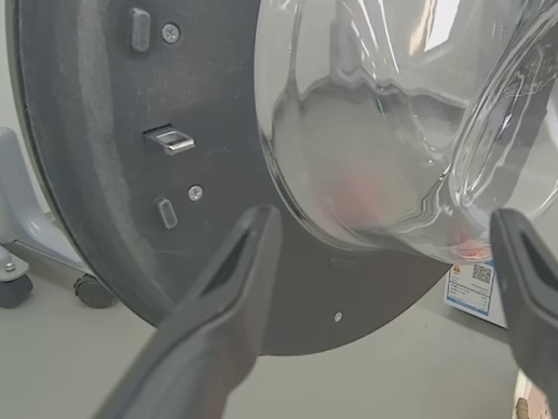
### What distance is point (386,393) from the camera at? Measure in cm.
The camera is 64 cm from point (386,393).

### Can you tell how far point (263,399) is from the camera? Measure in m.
Roughly 0.66 m.

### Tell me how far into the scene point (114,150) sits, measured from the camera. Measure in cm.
The depth is 21 cm.

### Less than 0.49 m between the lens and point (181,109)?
yes

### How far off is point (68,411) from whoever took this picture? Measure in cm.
Roughly 67 cm.

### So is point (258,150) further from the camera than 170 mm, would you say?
yes

